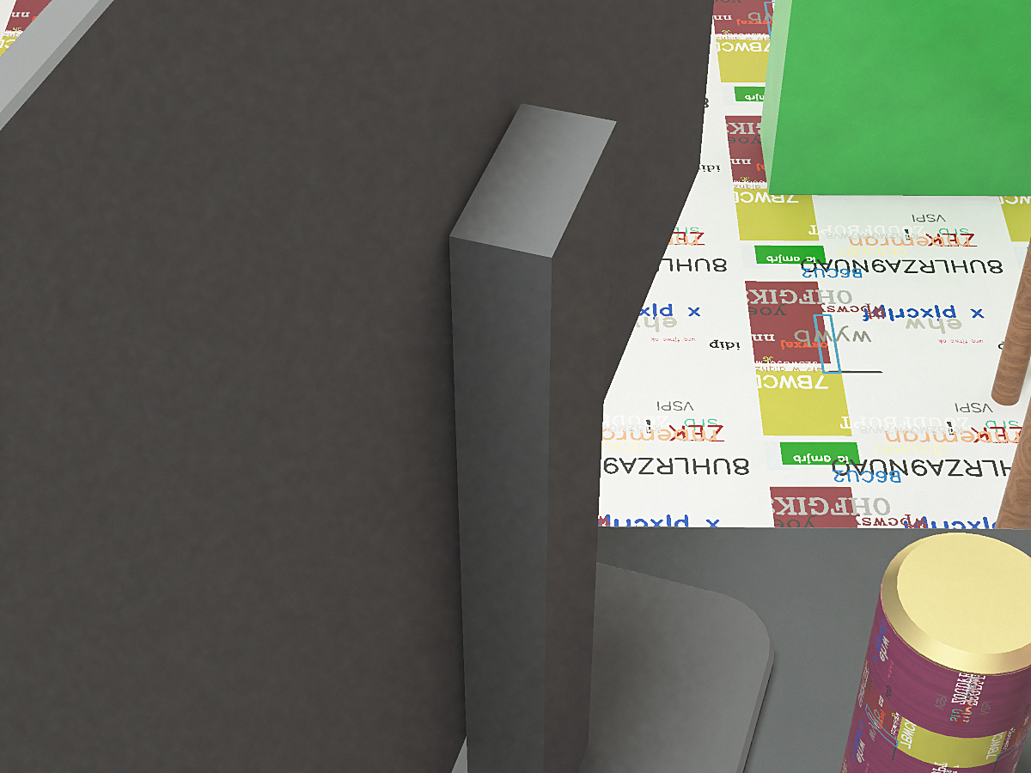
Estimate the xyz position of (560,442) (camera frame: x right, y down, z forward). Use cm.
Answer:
(1.2, 1.5, 48.1)

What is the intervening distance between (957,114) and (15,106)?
1.847 m

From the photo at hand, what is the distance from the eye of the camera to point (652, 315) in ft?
6.300

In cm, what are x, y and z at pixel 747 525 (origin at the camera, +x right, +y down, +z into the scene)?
(21.6, 12.9, 171.3)

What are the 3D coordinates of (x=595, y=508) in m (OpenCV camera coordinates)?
(0.024, 0.037, 0.556)

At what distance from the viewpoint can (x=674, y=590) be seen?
2.291 feet

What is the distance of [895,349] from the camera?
6.177 feet

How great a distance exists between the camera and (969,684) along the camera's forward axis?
527mm

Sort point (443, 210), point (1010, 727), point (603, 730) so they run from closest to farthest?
point (443, 210), point (1010, 727), point (603, 730)

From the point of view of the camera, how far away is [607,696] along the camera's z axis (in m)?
0.663

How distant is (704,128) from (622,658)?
1.541 metres

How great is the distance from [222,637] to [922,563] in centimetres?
26.8

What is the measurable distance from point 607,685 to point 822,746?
8.0cm

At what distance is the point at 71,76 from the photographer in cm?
24.3

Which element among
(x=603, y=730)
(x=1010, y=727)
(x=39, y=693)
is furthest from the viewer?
(x=603, y=730)

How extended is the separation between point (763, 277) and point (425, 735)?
1.485 metres

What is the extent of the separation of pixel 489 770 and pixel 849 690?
165 mm

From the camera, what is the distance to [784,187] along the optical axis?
80.74 inches

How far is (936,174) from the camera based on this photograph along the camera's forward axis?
6.680ft

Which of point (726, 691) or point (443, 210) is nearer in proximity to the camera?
point (443, 210)

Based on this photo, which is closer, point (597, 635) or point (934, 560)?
point (934, 560)

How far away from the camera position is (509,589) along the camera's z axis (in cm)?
51.2
